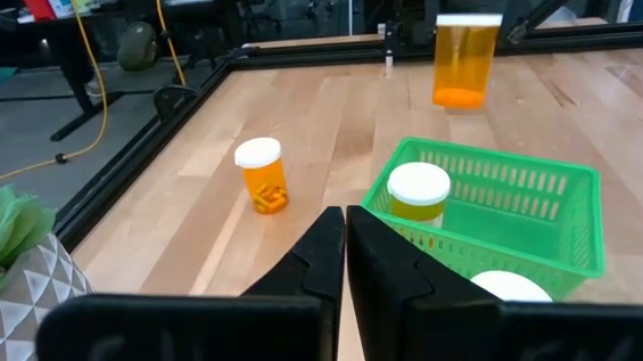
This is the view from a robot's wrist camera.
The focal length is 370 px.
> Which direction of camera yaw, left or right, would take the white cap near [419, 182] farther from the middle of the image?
left
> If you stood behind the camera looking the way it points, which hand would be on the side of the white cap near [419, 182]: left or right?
right
